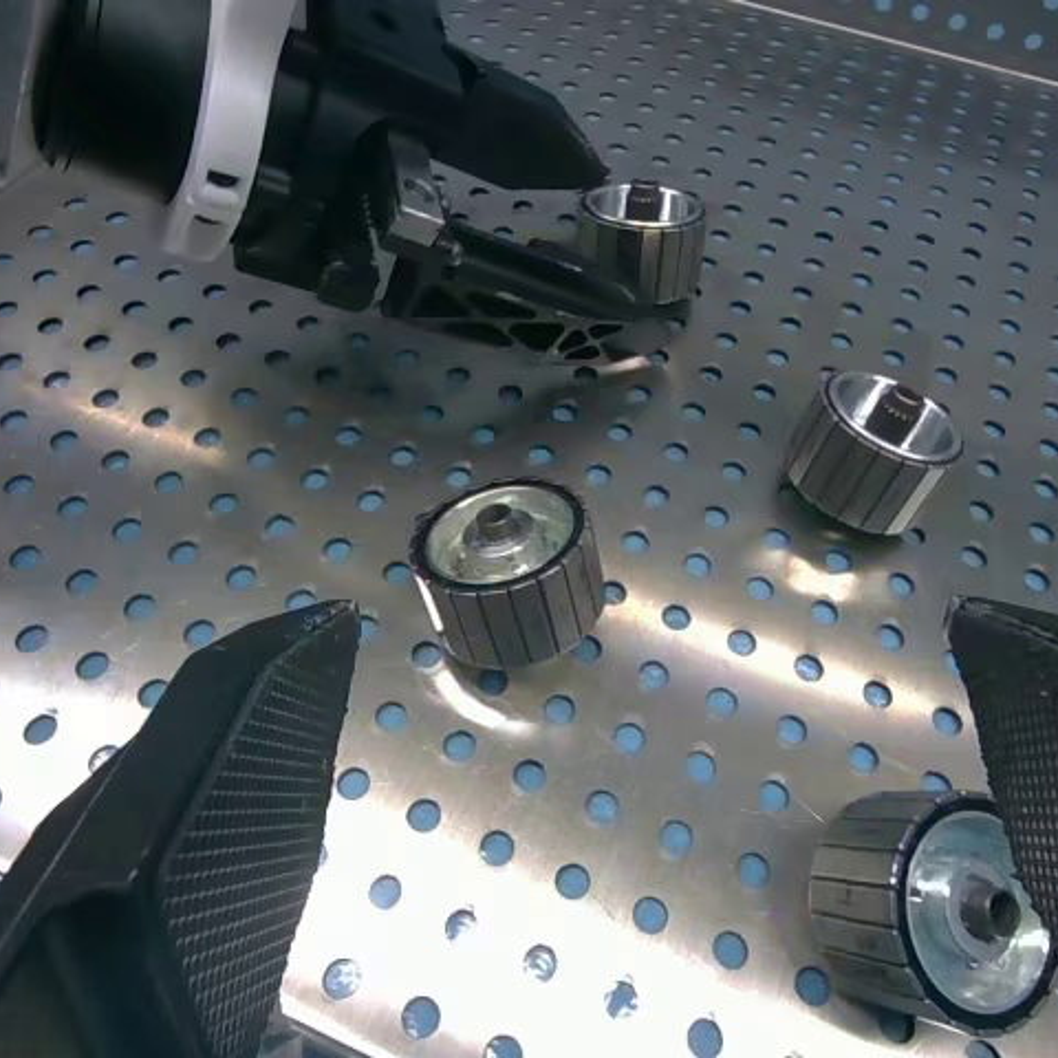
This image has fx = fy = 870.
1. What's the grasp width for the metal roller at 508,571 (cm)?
Just about 4.0 centimeters.
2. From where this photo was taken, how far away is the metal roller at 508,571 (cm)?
Around 18.8 centimeters.
